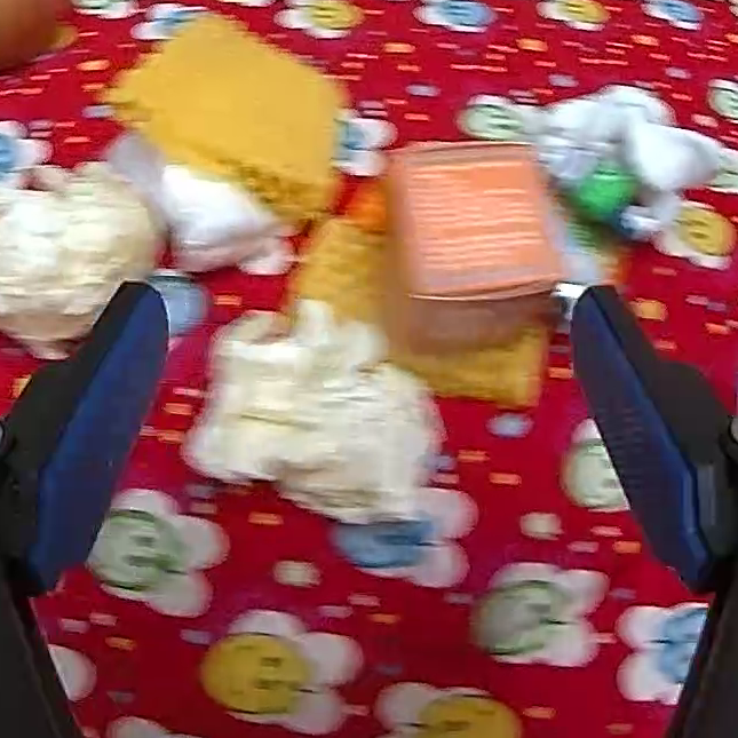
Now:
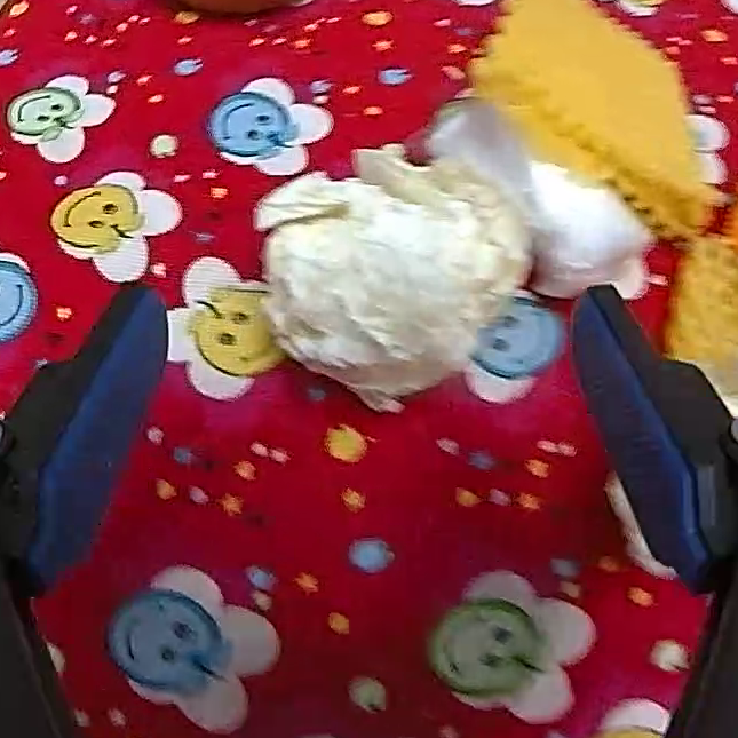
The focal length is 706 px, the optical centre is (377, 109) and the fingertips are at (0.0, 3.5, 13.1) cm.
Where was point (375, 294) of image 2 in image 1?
[9, 262]
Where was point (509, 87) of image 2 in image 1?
[133, 110]
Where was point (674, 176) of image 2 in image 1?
[287, 169]
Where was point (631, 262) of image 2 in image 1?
[265, 243]
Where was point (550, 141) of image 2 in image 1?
[172, 149]
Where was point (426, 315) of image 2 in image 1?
[50, 280]
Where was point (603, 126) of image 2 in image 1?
[215, 133]
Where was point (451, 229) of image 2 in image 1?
[72, 216]
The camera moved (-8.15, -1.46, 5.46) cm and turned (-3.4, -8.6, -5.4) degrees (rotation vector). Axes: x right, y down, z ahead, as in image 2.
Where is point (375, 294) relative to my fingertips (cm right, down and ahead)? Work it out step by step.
In image 1: (9, 262)
Lens distortion: too large to triangulate
Depth by eye ≈ 14.3 cm
Right of the camera = (x − centre x) × depth ÷ focal length = (375 − 377) × 14.3 ÷ 706 = 0.0 cm
Down from the camera = (y − centre y) × depth ÷ focal length = (294 − 109) × 14.3 ÷ 706 = 3.7 cm
From the fingertips = (right, down, depth) − fingertips = (0.0, 3.7, 14.3) − (0.0, 3.5, 13.1) = (0.0, 0.2, 1.2) cm
Between the fingers? maybe
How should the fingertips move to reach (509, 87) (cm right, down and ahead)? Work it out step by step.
In image 1: (133, 110)
Lens distortion: small
Corrected for the turn = (133, 110) rotated by (3.4, 8.6, 5.4) degrees = (249, 52)
Shift in x = 249 − 509 = -260 px
Pixels from centre = 249 − 377 = -128 px
Depth = (focal length × move right − pixels from centre × move ahead) ÷ shift = (706 × (-8.15) − (-128) × 5.46) ÷ (-260) = (-5753.9 − (-698.88)) ÷ (-260) = -5055.02 ÷ (-260) = 19.4 cm
Right of the camera = (x − centre x) × depth ÷ focal length = (509 − 377) × 19.4 ÷ 706 = 3.6 cm
Down from the camera = (y − centre y) × depth ÷ focal length = (87 − 109) × 19.4 ÷ 706 = -0.6 cm
From the fingertips = (right, down, depth) − fingertips = (3.6, -0.6, 19.4) − (0.0, 3.5, 13.1) = (3.6, -4.1, 6.3) cm
Between the fingers? no
